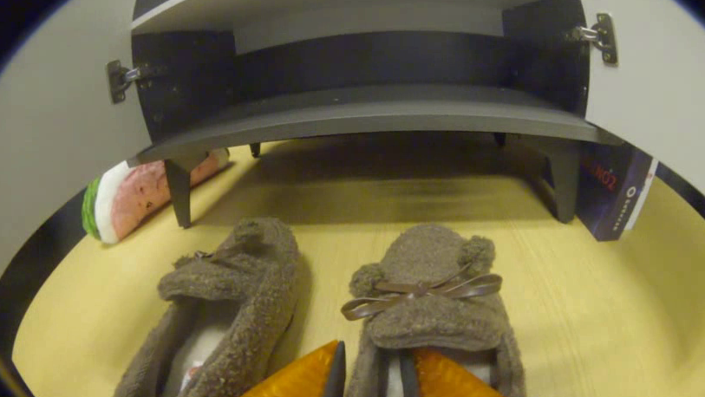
- distance camera to the surface at [468, 322] (cm): 10.4
- depth of the surface at [185, 114] (cm): 31.8
- which nearer the surface at [261, 94] or the surface at [377, 198]: surface at [377, 198]
